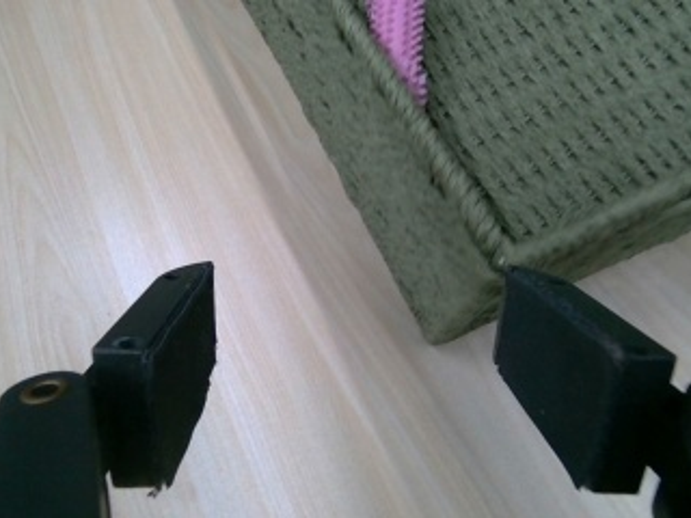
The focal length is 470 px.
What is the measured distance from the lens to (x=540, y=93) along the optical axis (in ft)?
0.858

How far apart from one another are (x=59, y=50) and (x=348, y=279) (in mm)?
256

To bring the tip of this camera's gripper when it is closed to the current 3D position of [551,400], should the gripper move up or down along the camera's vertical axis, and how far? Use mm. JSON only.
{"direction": "down", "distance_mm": 18}

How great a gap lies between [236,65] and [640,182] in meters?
0.232

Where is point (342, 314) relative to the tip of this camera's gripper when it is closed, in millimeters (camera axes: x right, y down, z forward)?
(-2, 21, 122)

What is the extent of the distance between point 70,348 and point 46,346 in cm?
1.5

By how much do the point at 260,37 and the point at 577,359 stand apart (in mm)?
280

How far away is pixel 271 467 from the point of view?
21.5 cm

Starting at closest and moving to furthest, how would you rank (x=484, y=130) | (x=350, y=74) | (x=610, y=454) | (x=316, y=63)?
(x=610, y=454)
(x=350, y=74)
(x=316, y=63)
(x=484, y=130)

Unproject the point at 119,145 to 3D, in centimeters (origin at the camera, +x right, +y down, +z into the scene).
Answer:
(-13.8, -6.9, 27.6)

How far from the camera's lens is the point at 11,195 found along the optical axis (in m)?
0.271

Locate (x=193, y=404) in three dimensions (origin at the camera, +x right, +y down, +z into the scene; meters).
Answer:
(-0.028, 0.027, 0.083)

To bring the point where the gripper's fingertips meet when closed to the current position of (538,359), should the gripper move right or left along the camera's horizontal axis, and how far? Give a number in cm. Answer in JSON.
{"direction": "right", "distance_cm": 3.5}

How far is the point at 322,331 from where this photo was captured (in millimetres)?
232

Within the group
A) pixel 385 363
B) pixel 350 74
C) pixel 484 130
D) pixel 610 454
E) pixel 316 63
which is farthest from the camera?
pixel 484 130

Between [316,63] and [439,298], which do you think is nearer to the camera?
[439,298]

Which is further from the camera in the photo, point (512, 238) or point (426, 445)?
point (512, 238)

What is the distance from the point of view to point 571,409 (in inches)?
3.11

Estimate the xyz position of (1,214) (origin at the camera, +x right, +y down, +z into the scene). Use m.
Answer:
(-0.208, -0.027, 0.267)

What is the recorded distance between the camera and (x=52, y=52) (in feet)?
0.995

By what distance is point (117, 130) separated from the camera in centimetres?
27.9

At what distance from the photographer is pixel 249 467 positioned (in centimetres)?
21.5

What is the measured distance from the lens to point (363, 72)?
14.4cm

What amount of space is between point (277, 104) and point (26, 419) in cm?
24.5

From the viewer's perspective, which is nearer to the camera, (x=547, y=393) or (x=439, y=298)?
(x=547, y=393)

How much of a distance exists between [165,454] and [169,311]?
22 millimetres

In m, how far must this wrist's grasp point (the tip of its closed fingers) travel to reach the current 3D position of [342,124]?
0.109
